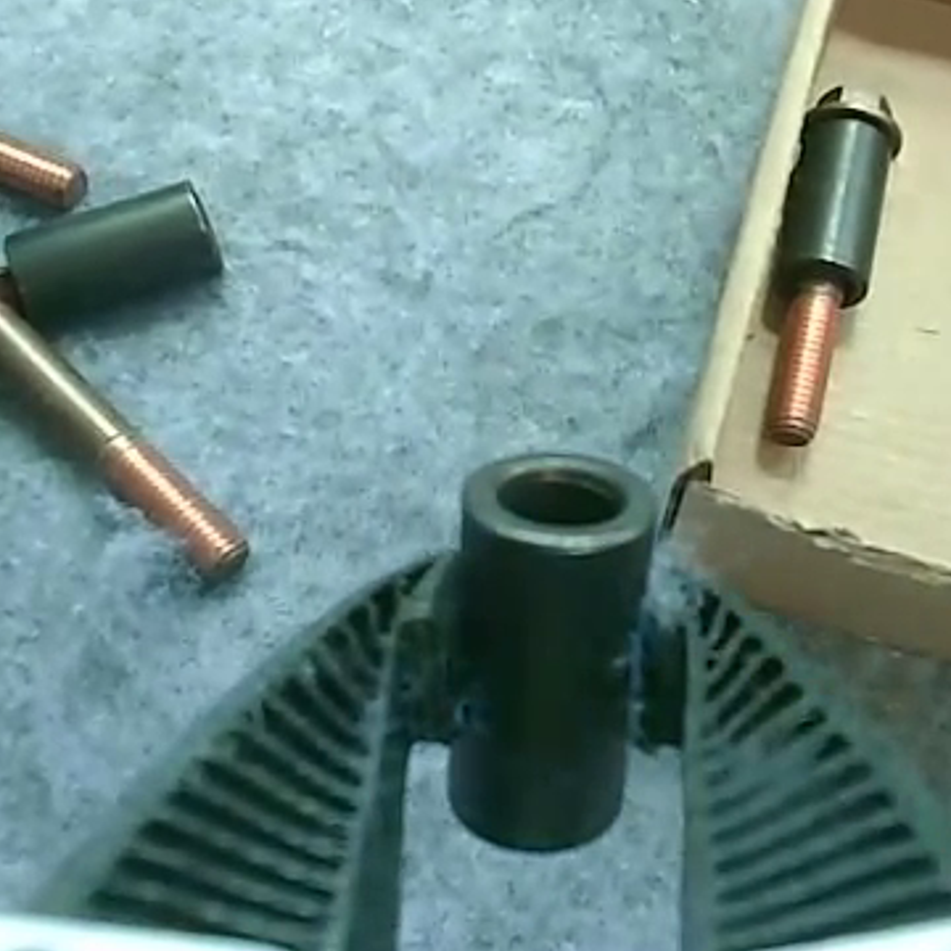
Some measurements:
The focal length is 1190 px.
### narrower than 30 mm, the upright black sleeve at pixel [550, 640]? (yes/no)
yes

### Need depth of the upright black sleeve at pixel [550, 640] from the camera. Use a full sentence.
The distance from the camera to the upright black sleeve at pixel [550, 640] is 11.4 cm.

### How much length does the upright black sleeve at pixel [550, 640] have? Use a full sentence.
The length of the upright black sleeve at pixel [550, 640] is about 4.0 cm.

